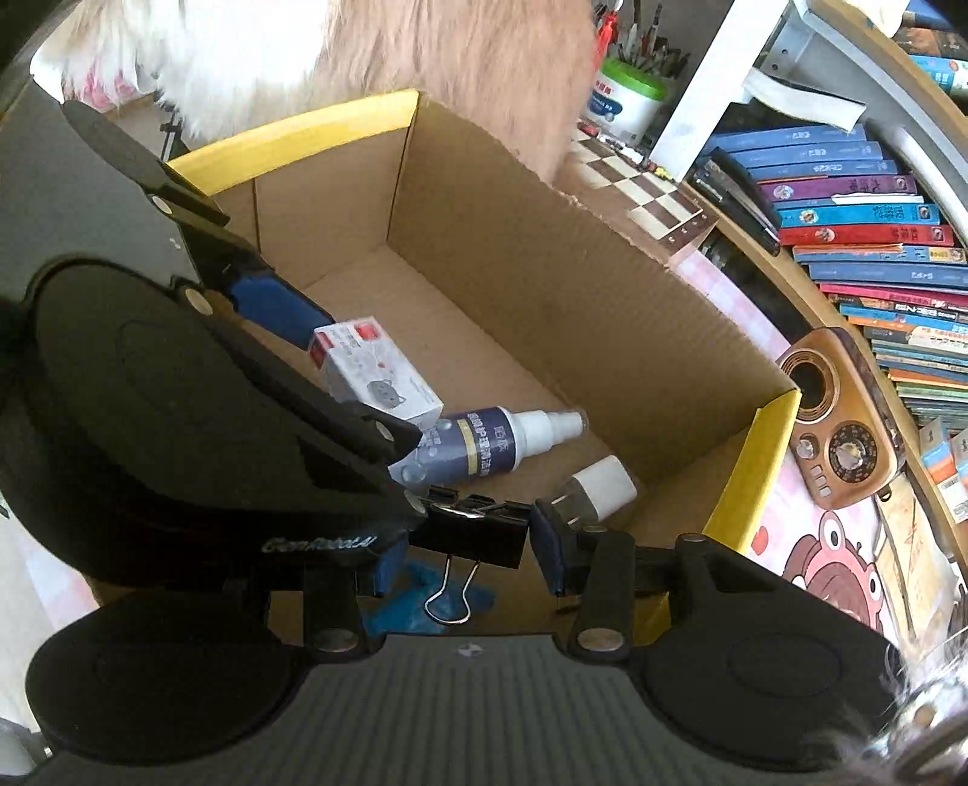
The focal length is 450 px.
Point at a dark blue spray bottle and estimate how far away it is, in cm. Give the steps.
Pixel: (484, 445)
Endpoints: (477, 410), (496, 475)
Apparent span = √((496 − 477)² + (475 − 410)²) = 68 px
Actual span ≈ 3.1 cm
Depth = focal length × actual span ÷ apparent span = 450 × 3.1 ÷ 68 = 20.5 cm
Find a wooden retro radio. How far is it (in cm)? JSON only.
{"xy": [840, 417], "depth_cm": 25.3}
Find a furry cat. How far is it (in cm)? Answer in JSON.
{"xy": [374, 54], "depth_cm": 17.6}
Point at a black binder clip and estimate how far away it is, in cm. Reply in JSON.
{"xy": [475, 529], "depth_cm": 12.9}
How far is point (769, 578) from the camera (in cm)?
6.5
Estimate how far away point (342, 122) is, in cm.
17.5
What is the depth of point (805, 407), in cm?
28.1
